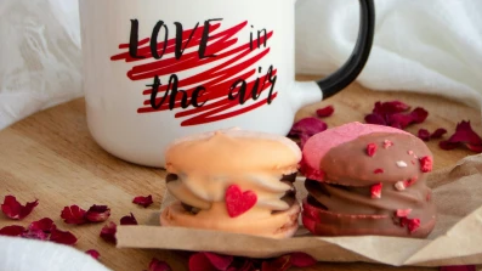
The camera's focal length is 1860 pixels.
Operator: Is the separation between the brown parchment paper and the camera under 1000 mm? Reply YES or NO.
Robot: YES
Operator: Is the separation between the cookie with orange icing and the camera under 1400 mm? Reply YES or NO.
Robot: YES
Operator: Is the separation between the white enamel mug and the camera under 500 mm? Reply YES or NO.
Robot: NO
Operator: Is the separation between point (455, 237) and the camera under 1000 mm? Reply YES or NO.
Robot: YES
Operator: Is the separation between point (272, 101) and the camera under 500 mm? Reply YES or NO.
Robot: NO
